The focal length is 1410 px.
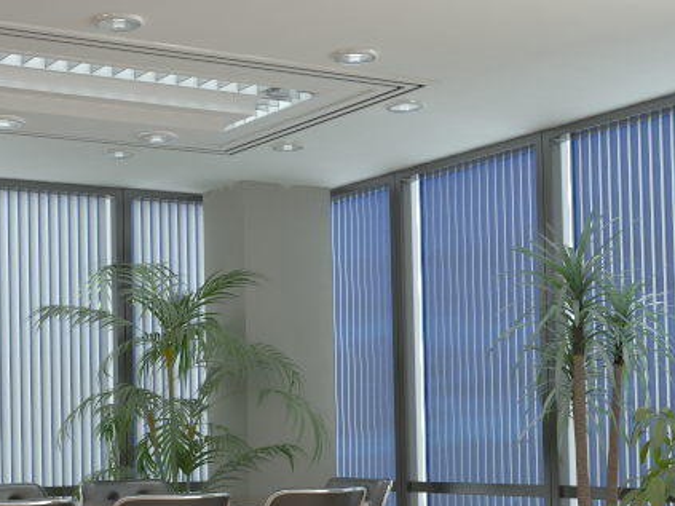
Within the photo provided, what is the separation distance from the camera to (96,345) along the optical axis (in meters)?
10.6

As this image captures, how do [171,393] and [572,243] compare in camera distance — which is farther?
[171,393]

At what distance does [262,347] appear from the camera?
1027 cm

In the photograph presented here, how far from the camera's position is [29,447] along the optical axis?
10.2 metres

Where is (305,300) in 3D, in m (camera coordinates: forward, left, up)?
(10.82, 0.25, -0.37)

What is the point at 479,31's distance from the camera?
699cm

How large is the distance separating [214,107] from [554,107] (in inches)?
82.5

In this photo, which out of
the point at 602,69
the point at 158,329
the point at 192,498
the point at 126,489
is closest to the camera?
the point at 192,498

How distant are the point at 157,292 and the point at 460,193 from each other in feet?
8.19

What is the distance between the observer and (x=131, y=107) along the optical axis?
25.5 feet

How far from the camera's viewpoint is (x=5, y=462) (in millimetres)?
10015

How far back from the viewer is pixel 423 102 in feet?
27.6

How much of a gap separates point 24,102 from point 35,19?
102 cm

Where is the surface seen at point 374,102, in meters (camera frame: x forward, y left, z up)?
(8.32, -0.20, 0.86)

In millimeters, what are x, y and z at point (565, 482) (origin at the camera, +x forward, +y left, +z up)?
(8990, -1433, -1454)

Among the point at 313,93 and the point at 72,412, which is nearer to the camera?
the point at 313,93

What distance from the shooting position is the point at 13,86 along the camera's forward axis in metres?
7.23

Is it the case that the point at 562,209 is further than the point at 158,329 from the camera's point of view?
No

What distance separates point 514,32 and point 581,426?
216cm

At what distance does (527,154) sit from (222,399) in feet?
9.69

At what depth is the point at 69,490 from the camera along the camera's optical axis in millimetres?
10201

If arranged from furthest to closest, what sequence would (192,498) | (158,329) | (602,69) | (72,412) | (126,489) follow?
1. (158,329)
2. (72,412)
3. (126,489)
4. (602,69)
5. (192,498)

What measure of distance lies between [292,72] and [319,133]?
1.56 metres
